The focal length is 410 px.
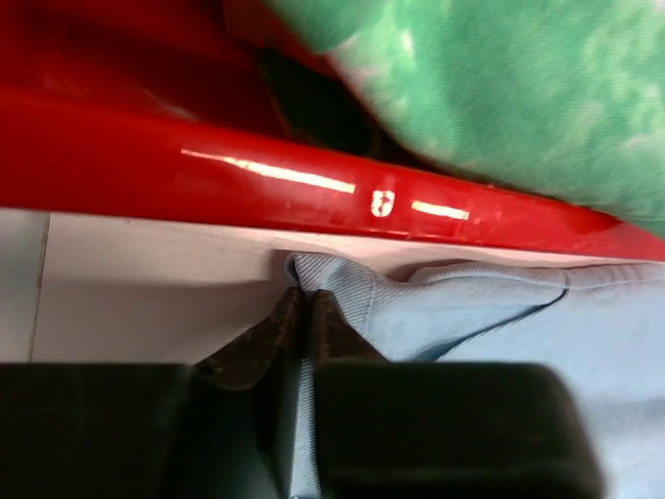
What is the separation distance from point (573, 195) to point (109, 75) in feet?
0.397

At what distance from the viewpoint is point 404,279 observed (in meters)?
0.180

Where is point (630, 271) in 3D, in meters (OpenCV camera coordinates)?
(0.203, 0.012, 0.268)

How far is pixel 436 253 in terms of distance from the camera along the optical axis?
0.181 meters

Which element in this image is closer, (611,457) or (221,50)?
(221,50)

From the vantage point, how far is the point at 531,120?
8.9 centimetres

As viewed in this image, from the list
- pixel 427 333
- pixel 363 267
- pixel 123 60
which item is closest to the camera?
pixel 123 60

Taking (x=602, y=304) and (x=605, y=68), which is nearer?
(x=605, y=68)

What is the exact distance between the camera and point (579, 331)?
25.5cm

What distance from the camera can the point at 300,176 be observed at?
0.215 feet

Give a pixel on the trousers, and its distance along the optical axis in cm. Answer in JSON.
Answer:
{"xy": [468, 313], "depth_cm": 19.6}

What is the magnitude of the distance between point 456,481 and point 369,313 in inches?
5.35

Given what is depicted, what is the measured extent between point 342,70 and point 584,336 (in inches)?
10.26

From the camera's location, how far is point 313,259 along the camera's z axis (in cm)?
14.7

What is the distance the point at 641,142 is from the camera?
0.302 ft

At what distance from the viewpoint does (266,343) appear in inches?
3.65

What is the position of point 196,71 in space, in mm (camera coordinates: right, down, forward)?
(-34, -49, 109)

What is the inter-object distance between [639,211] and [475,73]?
6.2 centimetres
